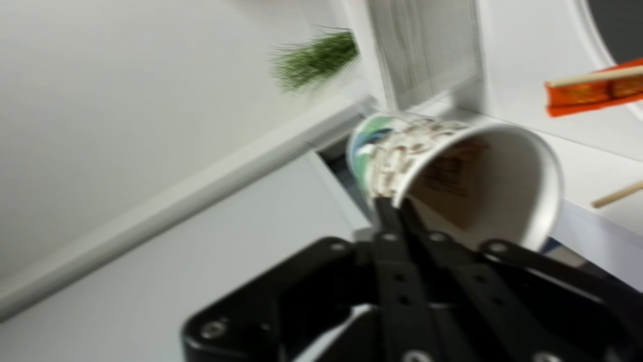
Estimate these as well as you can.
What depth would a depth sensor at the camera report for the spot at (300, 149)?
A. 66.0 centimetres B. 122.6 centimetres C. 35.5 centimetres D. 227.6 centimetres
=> B
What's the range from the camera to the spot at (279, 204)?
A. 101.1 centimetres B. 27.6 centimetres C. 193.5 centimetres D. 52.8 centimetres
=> A
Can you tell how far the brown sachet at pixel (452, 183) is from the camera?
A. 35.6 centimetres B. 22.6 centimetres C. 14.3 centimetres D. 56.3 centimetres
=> B
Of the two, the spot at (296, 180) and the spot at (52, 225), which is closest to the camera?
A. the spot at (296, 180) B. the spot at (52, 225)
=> A
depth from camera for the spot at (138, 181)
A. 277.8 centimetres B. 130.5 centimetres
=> B
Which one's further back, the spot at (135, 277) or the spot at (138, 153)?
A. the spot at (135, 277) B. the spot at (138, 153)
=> B
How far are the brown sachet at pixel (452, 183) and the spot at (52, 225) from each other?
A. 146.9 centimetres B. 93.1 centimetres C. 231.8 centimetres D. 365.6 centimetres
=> A
